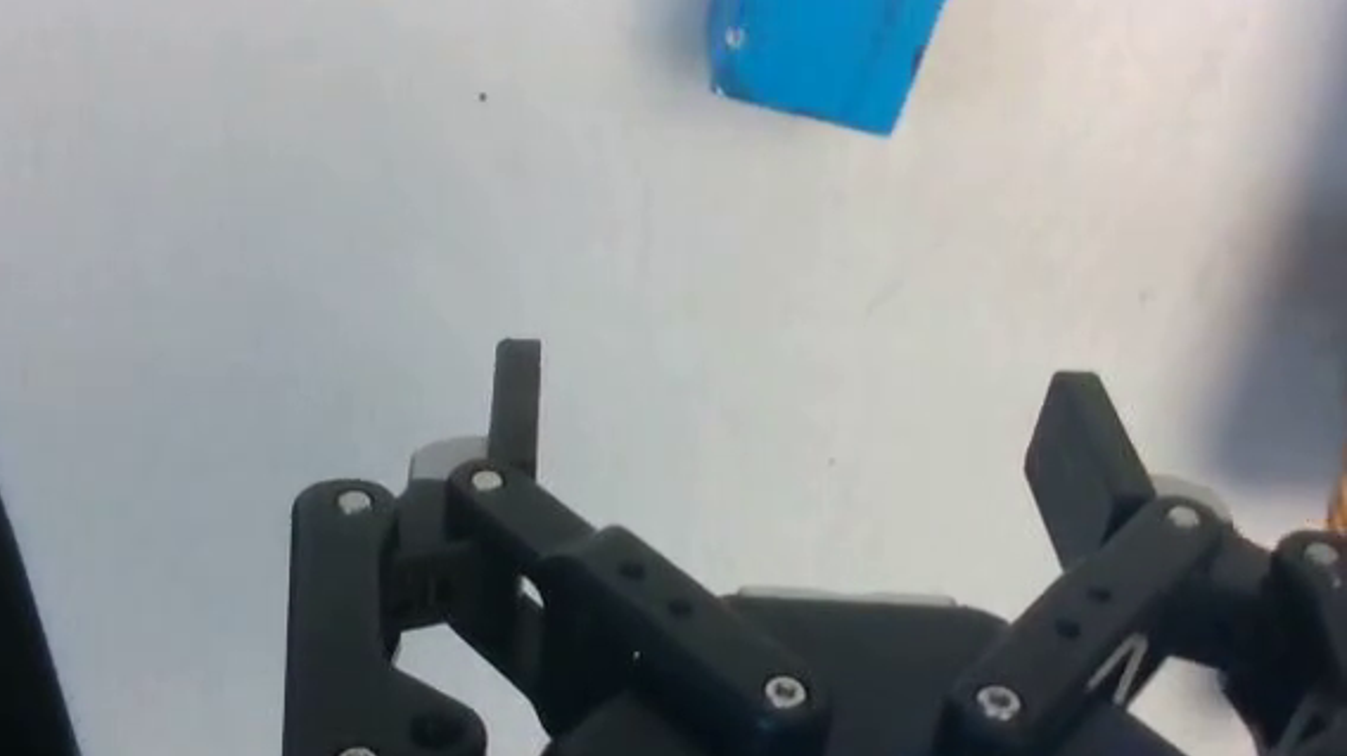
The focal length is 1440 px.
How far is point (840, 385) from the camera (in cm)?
48.3
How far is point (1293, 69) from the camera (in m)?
0.410
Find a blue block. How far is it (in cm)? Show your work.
Pixel: (828, 50)
Edge pixels: (710, 61), (921, 61)
Size in the image = 921 - 710 = 211 px
Physical size ≈ 5.3 cm
Depth = focal length × physical size / size in the image = 1440 × 5.3 / 211 = 36.2 cm
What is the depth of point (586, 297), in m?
0.464
